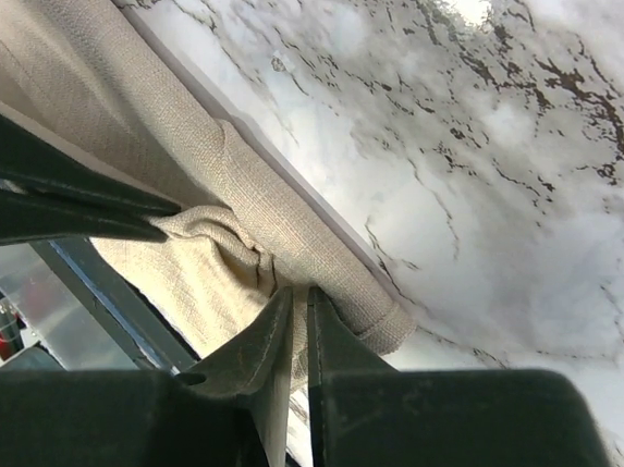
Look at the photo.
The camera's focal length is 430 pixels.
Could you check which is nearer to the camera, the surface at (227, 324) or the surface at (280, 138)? surface at (280, 138)
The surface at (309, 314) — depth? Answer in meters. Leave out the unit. 0.122
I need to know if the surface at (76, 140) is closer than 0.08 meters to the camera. no
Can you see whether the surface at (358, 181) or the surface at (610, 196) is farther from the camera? surface at (358, 181)
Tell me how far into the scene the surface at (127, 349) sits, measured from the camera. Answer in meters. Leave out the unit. 0.377
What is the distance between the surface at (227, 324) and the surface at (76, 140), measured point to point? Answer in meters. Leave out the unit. 0.090
